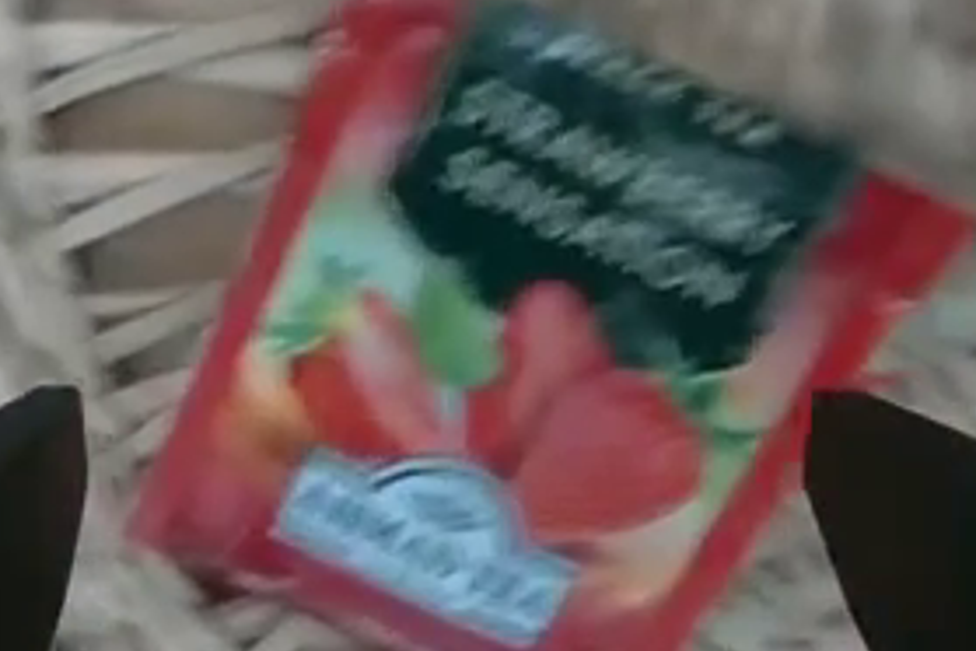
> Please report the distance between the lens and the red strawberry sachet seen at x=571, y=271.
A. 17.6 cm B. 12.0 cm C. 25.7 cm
B.
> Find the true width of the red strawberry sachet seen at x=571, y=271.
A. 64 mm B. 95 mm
A.
